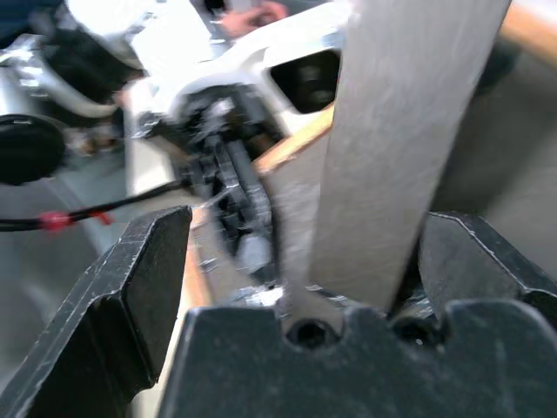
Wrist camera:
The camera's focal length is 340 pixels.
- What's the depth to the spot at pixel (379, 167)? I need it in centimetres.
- I'd say 9.0 cm.
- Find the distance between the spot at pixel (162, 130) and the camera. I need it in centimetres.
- Roughly 16.7 cm from the viewpoint.
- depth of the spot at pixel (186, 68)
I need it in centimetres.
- 19.9 cm, roughly.
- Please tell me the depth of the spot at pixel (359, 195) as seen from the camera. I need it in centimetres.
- 9.5 cm, roughly.
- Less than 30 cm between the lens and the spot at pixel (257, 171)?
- yes
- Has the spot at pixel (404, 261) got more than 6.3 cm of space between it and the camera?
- yes
